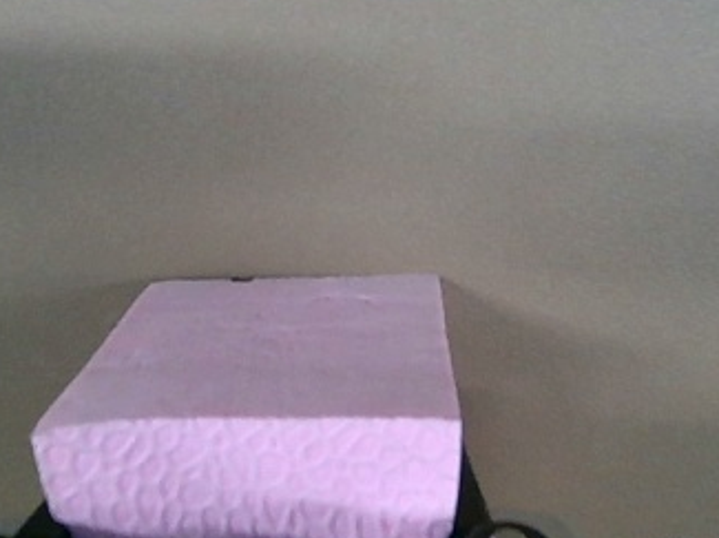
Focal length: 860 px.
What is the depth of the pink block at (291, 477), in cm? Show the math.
Physical size ~ 5.7 cm
Endpoints: (44, 484), (457, 473)
Size in the image = sqrt((457 - 44)**2 + (484 - 473)**2) = 413 px
Depth = focal length * physical size / size in the image = 860 * 5.7 / 413 = 11.9 cm
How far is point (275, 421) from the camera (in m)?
0.12
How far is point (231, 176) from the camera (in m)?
0.18
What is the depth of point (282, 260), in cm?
17.8
